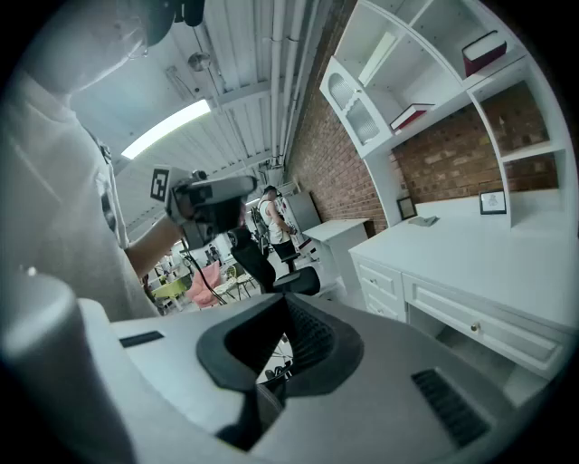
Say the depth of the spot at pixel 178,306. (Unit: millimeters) about 2670 millimeters
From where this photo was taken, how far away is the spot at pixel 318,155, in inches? about 75.8 inches
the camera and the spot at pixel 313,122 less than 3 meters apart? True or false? true
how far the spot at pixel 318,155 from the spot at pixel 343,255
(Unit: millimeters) about 1507 millimeters
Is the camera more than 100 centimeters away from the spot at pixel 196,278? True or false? true
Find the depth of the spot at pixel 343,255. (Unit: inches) about 54.2 inches
